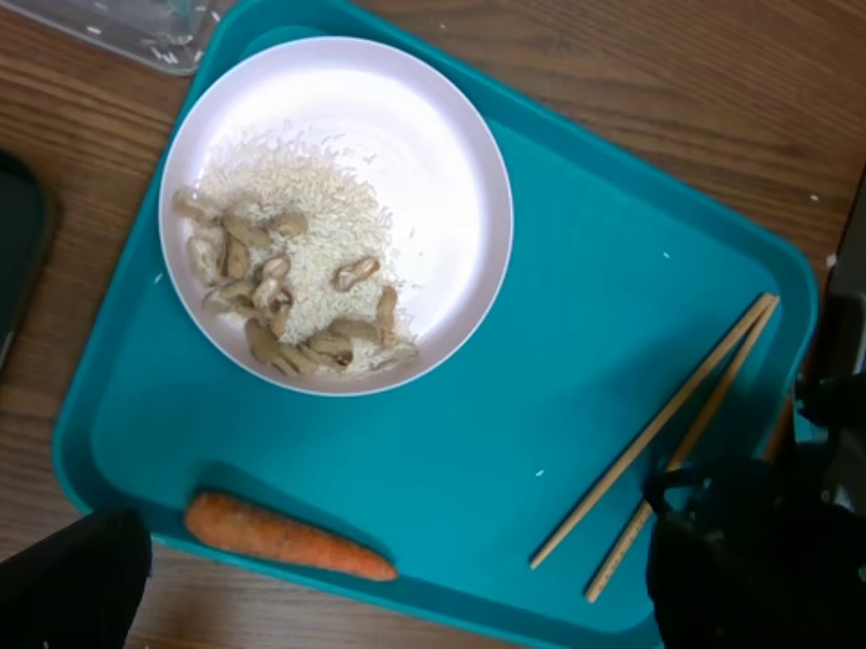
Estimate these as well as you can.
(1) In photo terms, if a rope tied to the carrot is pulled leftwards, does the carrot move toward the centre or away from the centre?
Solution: away from the centre
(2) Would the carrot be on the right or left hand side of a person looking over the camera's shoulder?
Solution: left
